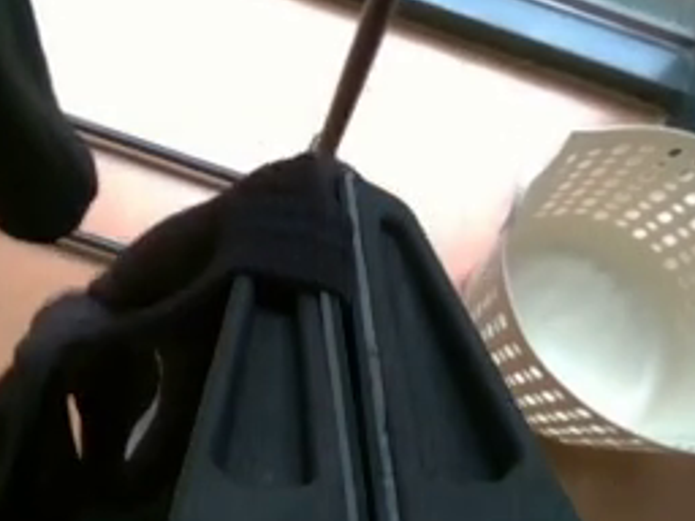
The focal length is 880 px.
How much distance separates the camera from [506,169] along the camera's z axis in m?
1.436

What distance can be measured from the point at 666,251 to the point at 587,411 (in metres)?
0.408

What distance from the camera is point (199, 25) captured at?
1.407m

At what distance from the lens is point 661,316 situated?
1369mm

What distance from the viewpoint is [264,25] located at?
1426mm

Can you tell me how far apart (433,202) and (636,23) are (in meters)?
0.443

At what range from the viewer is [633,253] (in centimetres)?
137.0

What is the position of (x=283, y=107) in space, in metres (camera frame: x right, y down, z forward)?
(-0.102, -0.244, 1.396)

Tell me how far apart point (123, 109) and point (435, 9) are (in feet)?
1.719

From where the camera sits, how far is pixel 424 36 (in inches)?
57.90

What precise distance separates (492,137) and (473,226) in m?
0.157

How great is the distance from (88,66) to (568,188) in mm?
751

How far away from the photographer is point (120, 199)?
1313 millimetres

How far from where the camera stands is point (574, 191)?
1260mm

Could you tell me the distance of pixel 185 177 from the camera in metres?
1.340

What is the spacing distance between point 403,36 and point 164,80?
15.78 inches

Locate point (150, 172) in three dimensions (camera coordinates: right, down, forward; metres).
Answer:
(-0.303, -0.136, 1.333)

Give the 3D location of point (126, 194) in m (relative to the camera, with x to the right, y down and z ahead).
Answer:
(-0.337, -0.102, 1.317)
